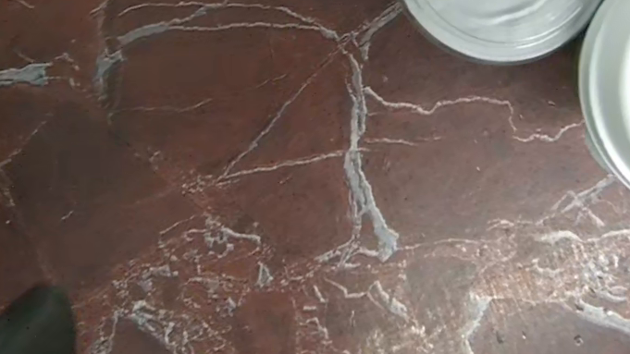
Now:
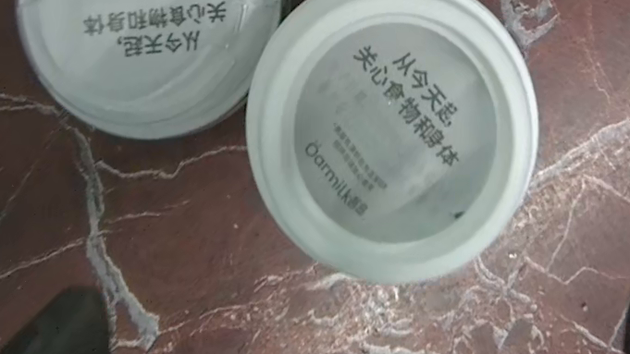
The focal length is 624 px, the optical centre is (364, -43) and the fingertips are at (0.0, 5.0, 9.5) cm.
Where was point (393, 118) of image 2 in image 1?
out of view
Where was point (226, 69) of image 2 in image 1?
[565, 12]
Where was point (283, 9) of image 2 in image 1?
out of view
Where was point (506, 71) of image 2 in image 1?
out of view
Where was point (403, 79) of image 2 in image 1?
out of view
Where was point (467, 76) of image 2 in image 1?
out of view
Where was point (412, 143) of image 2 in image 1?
out of view
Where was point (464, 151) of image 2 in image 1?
out of view
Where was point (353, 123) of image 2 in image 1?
out of view
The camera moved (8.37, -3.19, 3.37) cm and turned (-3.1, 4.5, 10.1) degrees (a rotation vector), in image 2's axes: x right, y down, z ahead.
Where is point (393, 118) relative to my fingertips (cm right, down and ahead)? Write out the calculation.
Same point in image 1: out of view, so can't triangulate
Depth ≈ 15.6 cm
Right of the camera ≈ 0.7 cm
Down from the camera ≈ 3.8 cm
From the fingertips = (right, down, depth) − fingertips = (0.7, 3.8, 15.6) − (0.0, 5.0, 9.5) = (0.7, -1.2, 6.1) cm
Between the fingers? no
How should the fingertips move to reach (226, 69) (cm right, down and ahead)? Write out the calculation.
Same point in image 1: (565, 12)
Lens distortion: small
Without the rotation = (565, 12) rotated by (3.1, -4.5, -10.1) degrees = (515, -54)
Parallax in x = 515 − 226 = 289 px
Pixels from centre = 515 − 364 = 151 px
Depth = (focal length × move right − pixels from centre × move ahead) ÷ parallax = (624 × 8.37 − 151 × 3.37) ÷ 289 = (5222.88 − 508.87) ÷ 289 = 4714.01 ÷ 289 = 16.3 cm
Right of the camera = (x − centre x) × depth ÷ focal length = (226 − 364) × 16.3 ÷ 624 = -3.6 cm
Down from the camera = (y − centre y) × depth ÷ focal length = (69 − (-43)) × 16.3 ÷ 624 = 2.9 cm
From the fingertips = (right, down, depth) − fingertips = (-3.6, 2.9, 16.3) − (0.0, 5.0, 9.5) = (-3.6, -2.1, 6.8) cm
Between the fingers? no
